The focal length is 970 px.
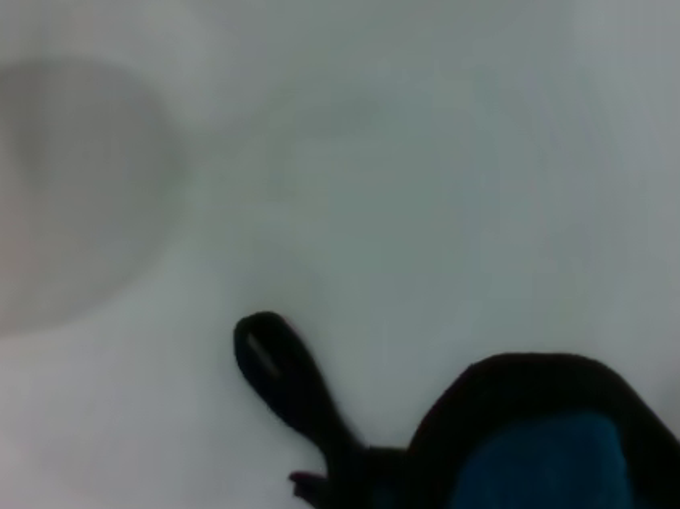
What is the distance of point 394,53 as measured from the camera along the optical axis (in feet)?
0.836

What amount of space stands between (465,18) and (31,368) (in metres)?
0.140

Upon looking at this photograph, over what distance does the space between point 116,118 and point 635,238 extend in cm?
13.3

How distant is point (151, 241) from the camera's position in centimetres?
23.9

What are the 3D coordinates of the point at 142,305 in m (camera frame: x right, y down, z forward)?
(-0.047, 0.012, 0.233)

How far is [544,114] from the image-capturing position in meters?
0.246

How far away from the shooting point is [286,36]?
0.259m

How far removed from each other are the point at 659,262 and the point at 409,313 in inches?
2.41

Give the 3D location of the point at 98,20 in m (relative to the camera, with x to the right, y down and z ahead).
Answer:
(-0.064, -0.063, 0.263)

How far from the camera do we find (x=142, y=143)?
0.817 feet

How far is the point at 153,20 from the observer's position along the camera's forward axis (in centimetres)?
26.2

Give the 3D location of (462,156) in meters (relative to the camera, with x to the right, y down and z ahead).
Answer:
(0.031, -0.025, 0.243)

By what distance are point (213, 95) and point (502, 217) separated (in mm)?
81

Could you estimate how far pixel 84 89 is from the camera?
0.256 metres

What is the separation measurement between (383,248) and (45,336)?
0.082 metres

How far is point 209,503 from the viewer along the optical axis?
0.216 meters

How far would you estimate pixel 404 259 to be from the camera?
234 mm

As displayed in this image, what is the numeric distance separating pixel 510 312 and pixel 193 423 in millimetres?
77
